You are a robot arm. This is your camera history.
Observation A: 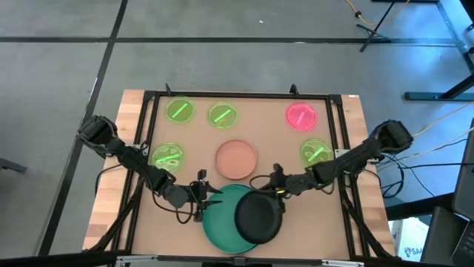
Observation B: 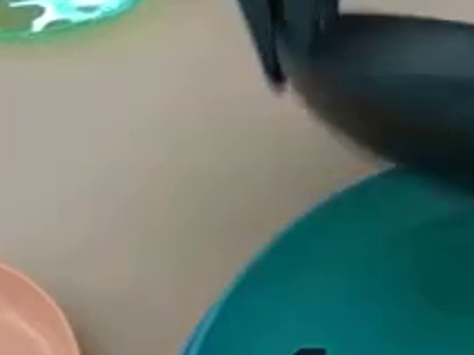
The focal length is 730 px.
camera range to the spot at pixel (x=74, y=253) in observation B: 320 mm
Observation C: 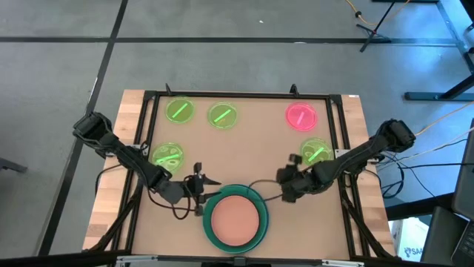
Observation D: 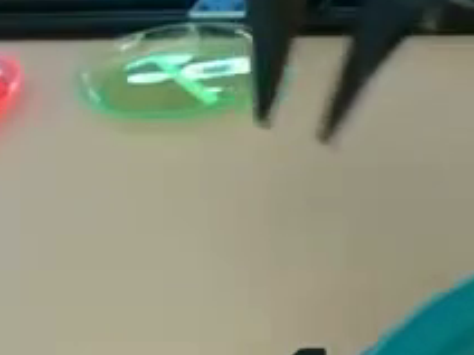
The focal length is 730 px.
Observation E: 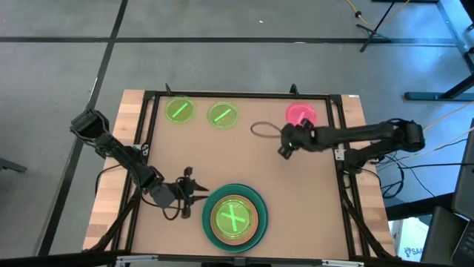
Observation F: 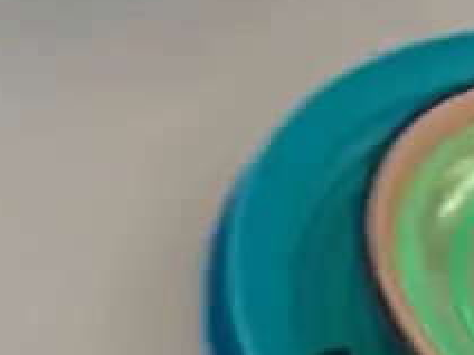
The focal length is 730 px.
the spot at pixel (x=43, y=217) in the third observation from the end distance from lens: 439 mm
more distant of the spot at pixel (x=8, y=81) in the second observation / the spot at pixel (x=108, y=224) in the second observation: the spot at pixel (x=8, y=81) in the second observation
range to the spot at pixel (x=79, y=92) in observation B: 428 mm
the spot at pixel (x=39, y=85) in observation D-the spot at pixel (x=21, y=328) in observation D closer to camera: the spot at pixel (x=21, y=328) in observation D
